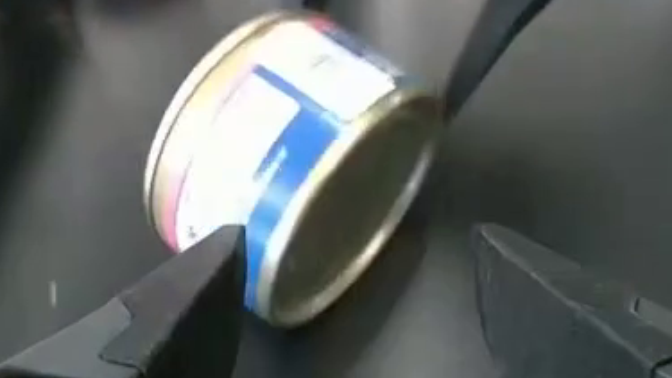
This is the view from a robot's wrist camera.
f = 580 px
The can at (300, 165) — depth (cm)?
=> 13.8
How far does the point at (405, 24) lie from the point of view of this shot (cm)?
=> 27.9
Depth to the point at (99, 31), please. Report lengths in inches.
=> 11.6
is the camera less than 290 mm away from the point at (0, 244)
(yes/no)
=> yes
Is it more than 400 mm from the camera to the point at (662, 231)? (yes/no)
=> no
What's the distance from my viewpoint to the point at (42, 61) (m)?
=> 0.284
